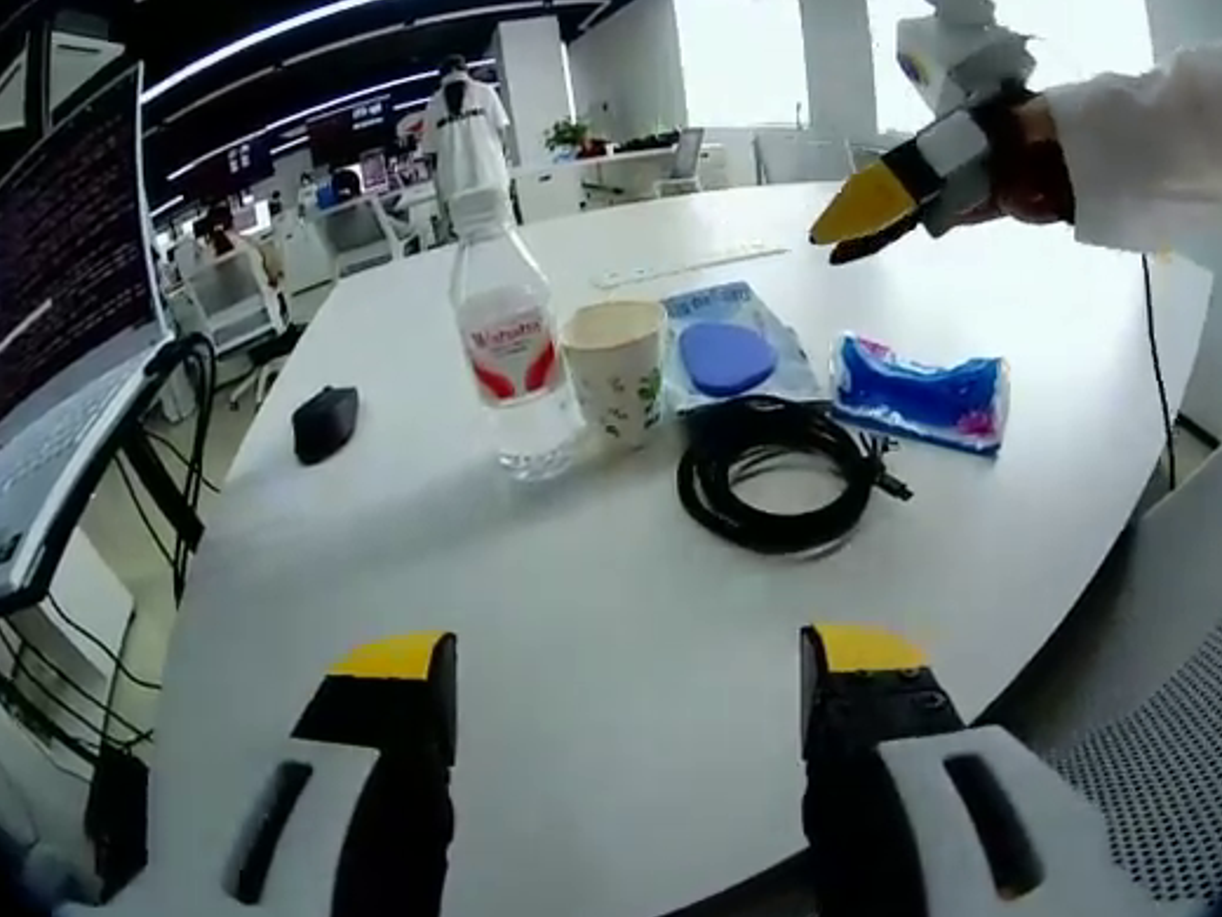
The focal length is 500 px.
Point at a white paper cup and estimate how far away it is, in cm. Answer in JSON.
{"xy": [619, 396], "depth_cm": 29.5}
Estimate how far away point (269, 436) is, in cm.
40.5
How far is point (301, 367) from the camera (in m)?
0.55
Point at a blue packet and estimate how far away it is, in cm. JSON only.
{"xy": [952, 407], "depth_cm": 30.0}
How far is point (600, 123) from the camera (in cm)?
587.8
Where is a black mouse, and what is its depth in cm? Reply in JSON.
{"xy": [325, 419], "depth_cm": 36.0}
